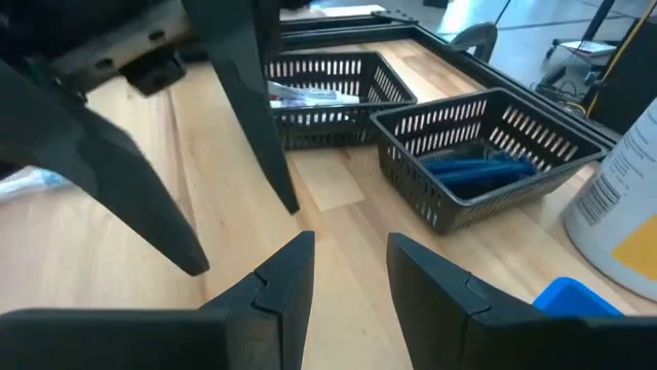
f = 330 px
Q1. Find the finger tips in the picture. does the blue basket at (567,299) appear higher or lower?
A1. lower

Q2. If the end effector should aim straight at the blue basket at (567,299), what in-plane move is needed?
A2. right: 10.9 centimeters; down: 5.4 centimeters

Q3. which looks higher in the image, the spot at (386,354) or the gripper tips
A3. the gripper tips

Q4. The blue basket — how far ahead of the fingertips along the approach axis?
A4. 3.8 centimeters

